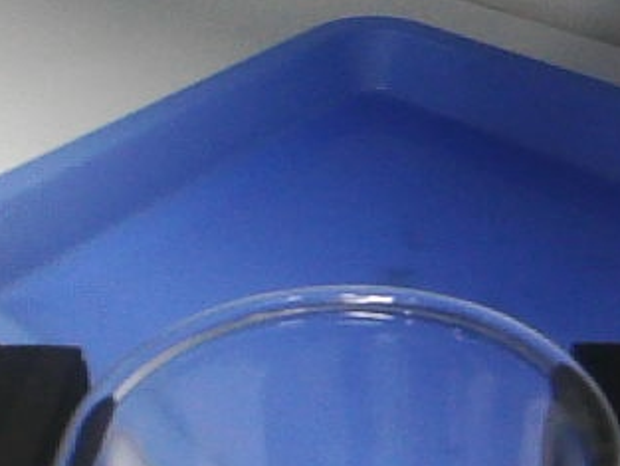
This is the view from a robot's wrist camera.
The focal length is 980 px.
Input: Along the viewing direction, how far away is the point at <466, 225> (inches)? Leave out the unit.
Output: 15.6
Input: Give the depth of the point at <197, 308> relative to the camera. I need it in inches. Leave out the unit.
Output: 13.9
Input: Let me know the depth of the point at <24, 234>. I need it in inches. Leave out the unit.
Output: 14.0
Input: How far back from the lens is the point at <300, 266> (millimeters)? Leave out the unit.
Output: 374
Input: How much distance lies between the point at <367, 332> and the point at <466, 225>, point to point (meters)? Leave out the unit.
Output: 0.258
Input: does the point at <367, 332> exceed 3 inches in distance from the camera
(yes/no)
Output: Yes
